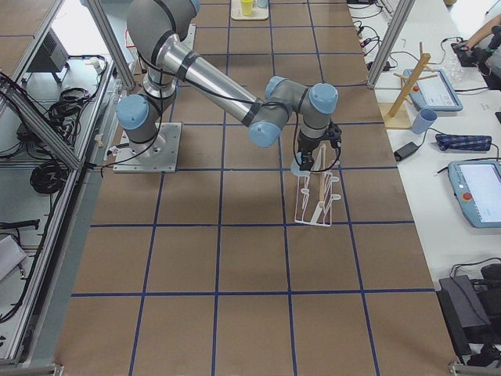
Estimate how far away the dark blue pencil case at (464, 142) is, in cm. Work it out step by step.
Opposite edges: (437, 142), (491, 142)
Real size ~ 23.2 cm
Size in the image = 491 - 437 = 54 px
Focal length ~ 290 px
Distance from the camera = focal length * real size / size in the image = 290 * 23.2 / 54 = 124.6 cm
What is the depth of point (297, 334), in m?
0.886
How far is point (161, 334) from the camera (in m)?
0.886
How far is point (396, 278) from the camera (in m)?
0.959
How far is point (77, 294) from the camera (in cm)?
94.2
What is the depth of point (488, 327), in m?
0.876
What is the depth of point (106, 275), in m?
0.977
